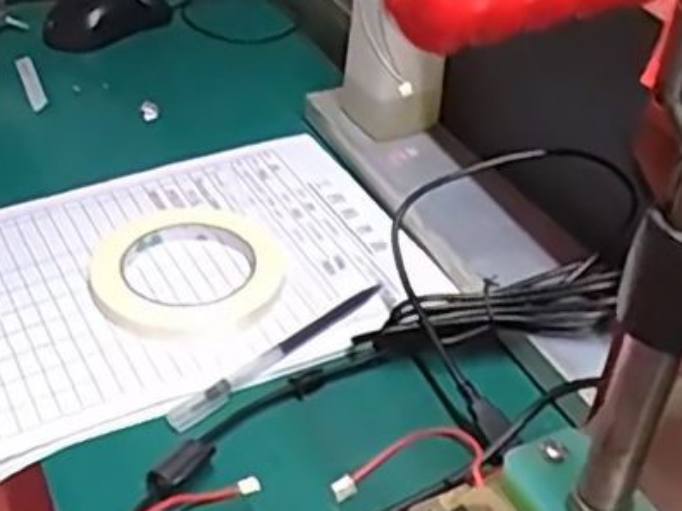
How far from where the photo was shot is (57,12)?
2.663ft

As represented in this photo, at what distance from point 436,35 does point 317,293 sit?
44.0 centimetres

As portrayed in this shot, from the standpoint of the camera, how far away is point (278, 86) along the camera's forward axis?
85.6cm

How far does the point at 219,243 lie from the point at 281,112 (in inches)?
11.29

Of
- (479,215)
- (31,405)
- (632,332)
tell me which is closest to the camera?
(632,332)

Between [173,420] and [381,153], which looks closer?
[173,420]

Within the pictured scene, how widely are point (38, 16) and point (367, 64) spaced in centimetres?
33.6

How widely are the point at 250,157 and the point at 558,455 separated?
1.365ft

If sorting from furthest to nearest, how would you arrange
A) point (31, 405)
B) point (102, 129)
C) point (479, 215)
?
point (102, 129)
point (479, 215)
point (31, 405)

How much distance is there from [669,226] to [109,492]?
0.381 m

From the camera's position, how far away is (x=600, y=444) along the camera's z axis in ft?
0.903

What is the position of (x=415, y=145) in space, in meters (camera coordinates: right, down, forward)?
(0.050, -0.074, 0.677)

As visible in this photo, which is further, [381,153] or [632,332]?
[381,153]

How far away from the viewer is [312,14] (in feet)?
2.731

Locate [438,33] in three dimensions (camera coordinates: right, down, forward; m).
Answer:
(0.015, -0.034, 0.153)

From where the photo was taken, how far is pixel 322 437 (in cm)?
51.0

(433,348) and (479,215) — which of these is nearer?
(433,348)

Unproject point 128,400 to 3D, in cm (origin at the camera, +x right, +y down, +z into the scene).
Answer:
(-10.8, 7.4, 50.5)

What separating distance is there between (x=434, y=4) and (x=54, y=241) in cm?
49.0

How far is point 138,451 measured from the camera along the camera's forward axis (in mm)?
515

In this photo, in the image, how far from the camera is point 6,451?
0.483 meters

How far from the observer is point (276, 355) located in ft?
1.774

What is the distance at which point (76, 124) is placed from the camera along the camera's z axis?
0.765 metres
